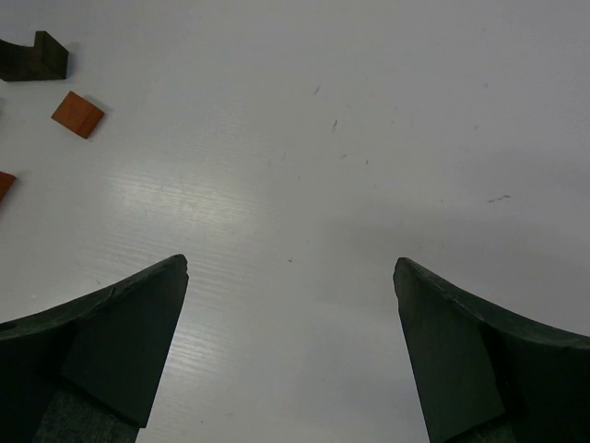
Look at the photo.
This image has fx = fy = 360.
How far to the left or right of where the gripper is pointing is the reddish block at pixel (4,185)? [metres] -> Left by 0.257 metres.
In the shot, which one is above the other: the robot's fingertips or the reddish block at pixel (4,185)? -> The reddish block at pixel (4,185).
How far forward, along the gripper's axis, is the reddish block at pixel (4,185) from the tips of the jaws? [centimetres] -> 14.1 centimetres.
